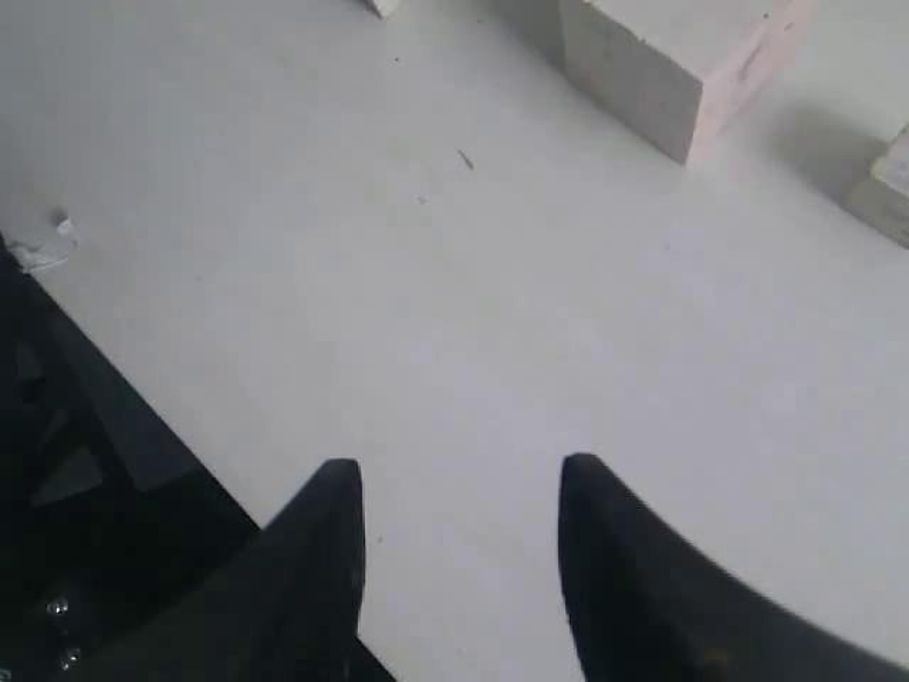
To drag a selection box from the center of the large block at [673, 67] to the center of the small white scrap at [36, 259] in top-origin pixel coordinates, would the y displacement be negative or positive?
A. negative
B. positive
Answer: B. positive
To keep clear of the small white scrap at [36, 259], should the operator jog the gripper to the right or left, as seen in the camera image?
A. right
B. left
Answer: A. right
Pushing the small white scrap at [36, 259] away from the large block at [673, 67]: left or right, camera view?
A. left
B. right
Answer: A. left
